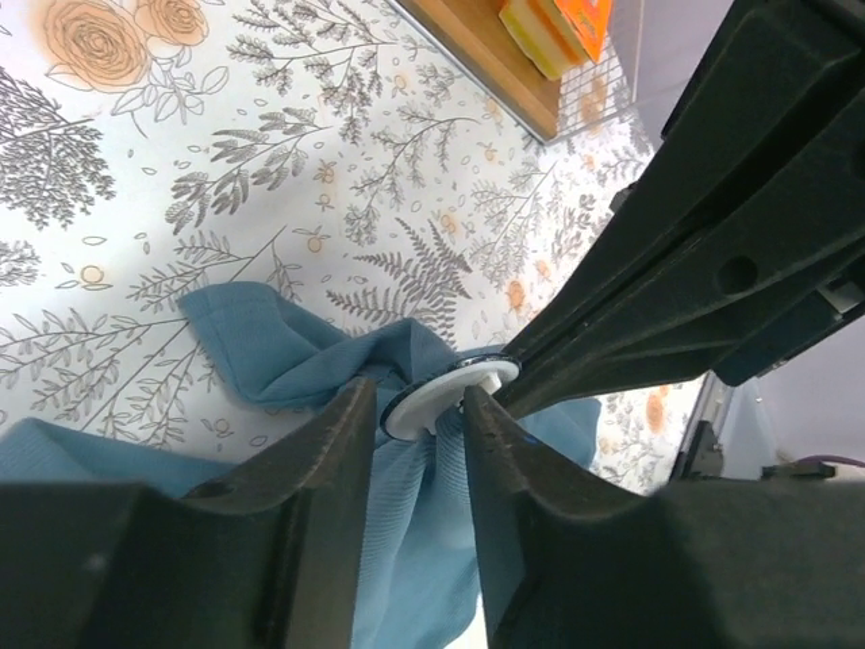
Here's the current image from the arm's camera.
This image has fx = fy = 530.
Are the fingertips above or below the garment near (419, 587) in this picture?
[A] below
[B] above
[B] above
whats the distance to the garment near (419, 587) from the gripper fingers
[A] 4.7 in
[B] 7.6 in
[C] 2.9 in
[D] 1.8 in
[B] 7.6 in
